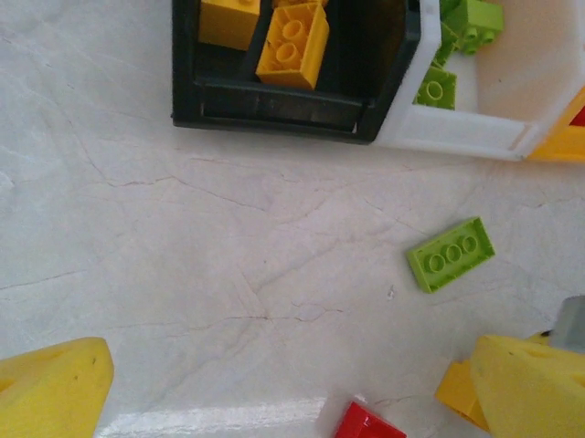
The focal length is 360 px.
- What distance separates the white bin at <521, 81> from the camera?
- 24.6 centimeters
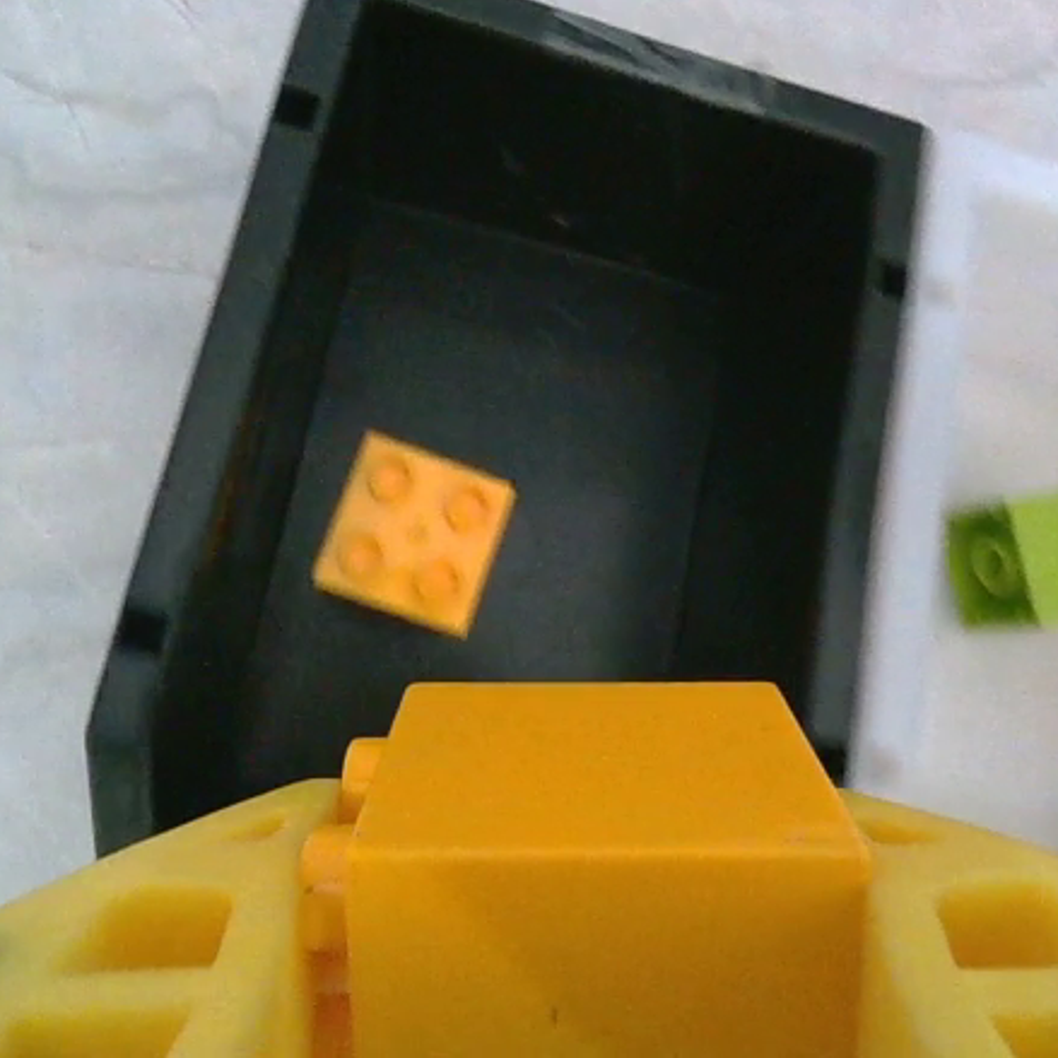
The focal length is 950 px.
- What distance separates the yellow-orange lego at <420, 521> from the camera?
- 18.8 centimeters
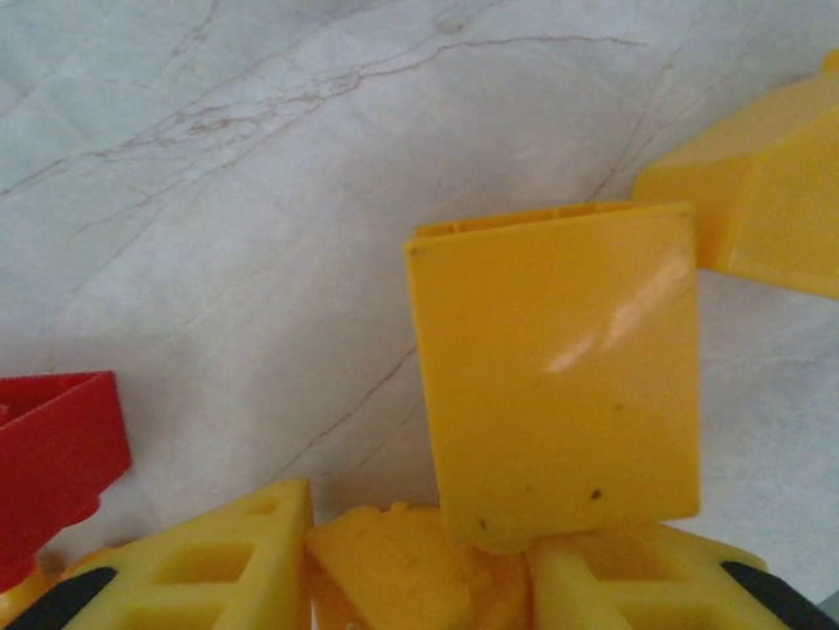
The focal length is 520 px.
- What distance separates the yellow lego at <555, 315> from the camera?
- 5.9 centimeters
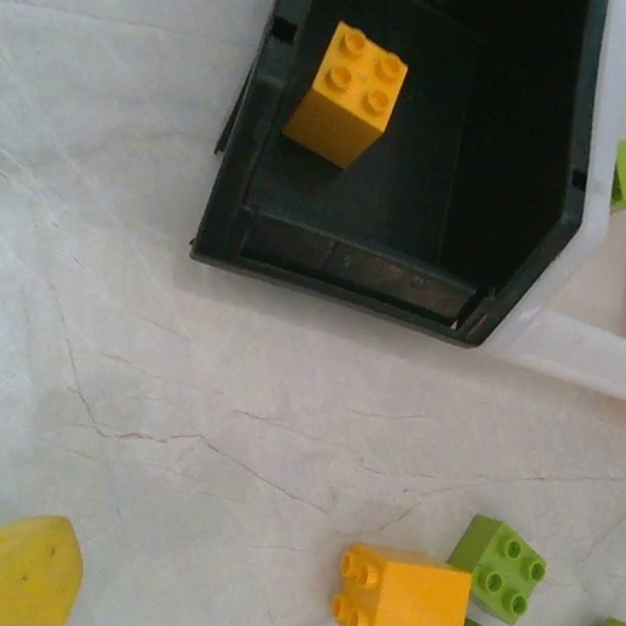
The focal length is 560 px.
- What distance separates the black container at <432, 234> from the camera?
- 25.8 centimeters
